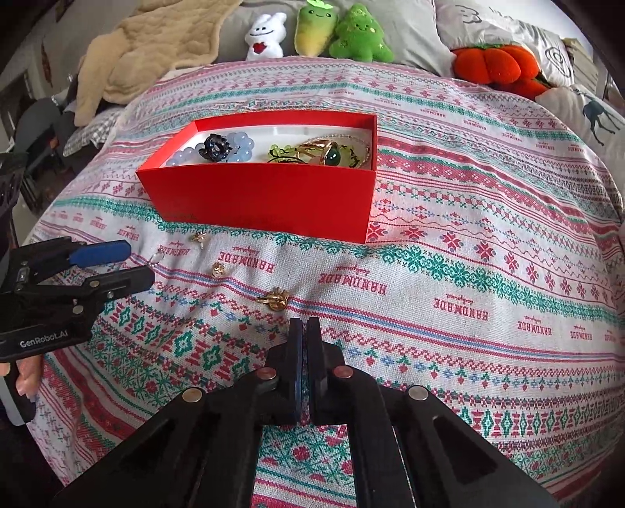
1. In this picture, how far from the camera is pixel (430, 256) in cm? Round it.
14
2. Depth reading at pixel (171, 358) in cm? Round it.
11
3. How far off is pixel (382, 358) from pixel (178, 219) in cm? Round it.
19
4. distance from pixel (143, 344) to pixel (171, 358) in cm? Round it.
3
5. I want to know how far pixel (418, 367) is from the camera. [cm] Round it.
11
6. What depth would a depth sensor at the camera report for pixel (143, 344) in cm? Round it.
12
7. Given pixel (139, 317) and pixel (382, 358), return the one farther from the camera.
pixel (139, 317)
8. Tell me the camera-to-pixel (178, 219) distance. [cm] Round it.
18
